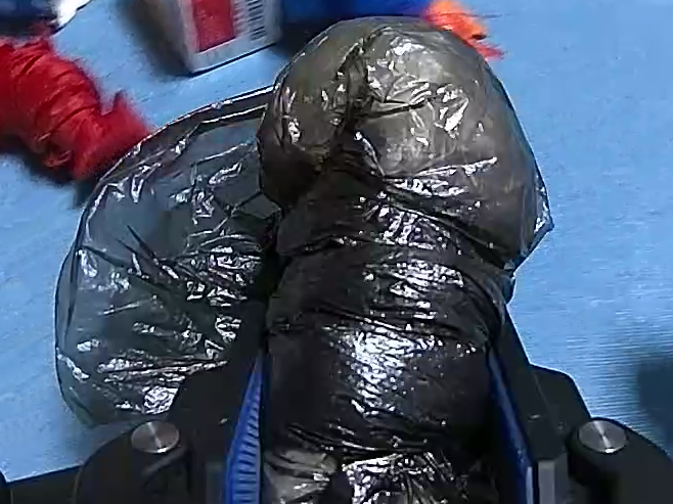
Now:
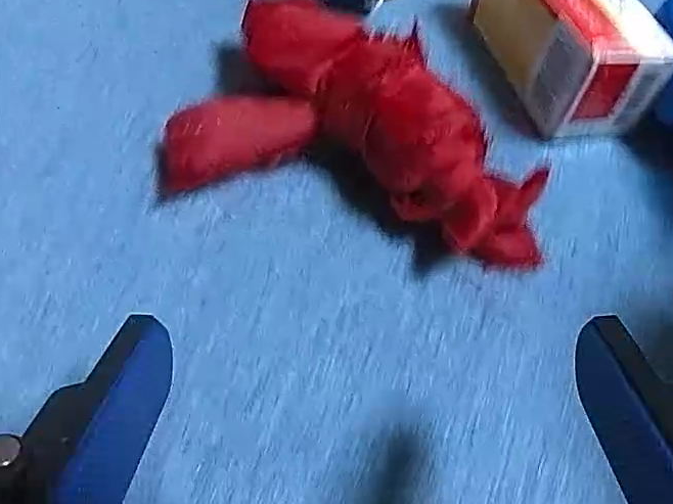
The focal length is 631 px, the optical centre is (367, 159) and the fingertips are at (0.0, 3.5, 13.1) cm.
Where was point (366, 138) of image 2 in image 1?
[17, 121]
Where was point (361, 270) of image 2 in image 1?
[37, 213]
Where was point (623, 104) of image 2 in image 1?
[245, 18]
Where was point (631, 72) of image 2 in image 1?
out of view
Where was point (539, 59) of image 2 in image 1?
[171, 11]
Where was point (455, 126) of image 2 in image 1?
[62, 89]
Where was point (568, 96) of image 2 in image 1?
[189, 30]
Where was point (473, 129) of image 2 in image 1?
[79, 86]
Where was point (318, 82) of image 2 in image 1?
out of view
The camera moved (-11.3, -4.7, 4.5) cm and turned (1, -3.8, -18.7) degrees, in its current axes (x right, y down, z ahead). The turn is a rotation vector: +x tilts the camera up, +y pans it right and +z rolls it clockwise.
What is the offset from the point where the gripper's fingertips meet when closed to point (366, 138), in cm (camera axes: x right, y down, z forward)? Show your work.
In image 1: (17, 121)
Lens distortion: too large to triangulate
Depth by eye ≈ 18.8 cm
Right of the camera = (x - centre x) * depth / focal length = (366 - 367) * 18.8 / 631 = 0.0 cm
Down from the camera = (y - centre y) * depth / focal length = (138 - 159) * 18.8 / 631 = -0.6 cm
From the fingertips = (right, down, depth) - fingertips = (0.0, -0.6, 18.8) - (0.0, 3.5, 13.1) = (0.0, -4.1, 5.7) cm
Between the fingers? no
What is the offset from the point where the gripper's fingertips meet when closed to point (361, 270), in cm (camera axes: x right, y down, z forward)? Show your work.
In image 1: (37, 213)
Lens distortion: too large to triangulate
Depth by eye ≈ 18.4 cm
Right of the camera = (x - centre x) * depth / focal length = (361 - 367) * 18.4 / 631 = -0.2 cm
Down from the camera = (y - centre y) * depth / focal length = (270 - 159) * 18.4 / 631 = 3.2 cm
From the fingertips = (right, down, depth) - fingertips = (-0.2, 3.2, 18.4) - (0.0, 3.5, 13.1) = (-0.2, -0.3, 5.3) cm
Between the fingers? no
